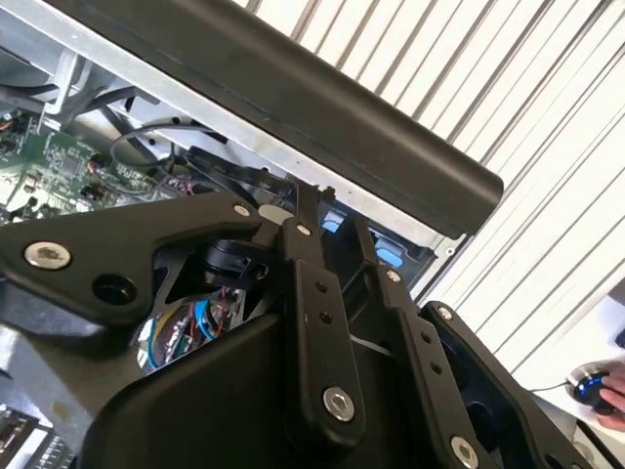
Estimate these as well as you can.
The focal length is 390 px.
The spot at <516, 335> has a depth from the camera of 42.9 cm.
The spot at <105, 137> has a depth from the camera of 33.0 cm.
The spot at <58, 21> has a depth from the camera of 15.3 cm.
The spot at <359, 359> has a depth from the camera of 9.0 cm.
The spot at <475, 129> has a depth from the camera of 33.3 cm.
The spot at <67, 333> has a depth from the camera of 6.4 cm.
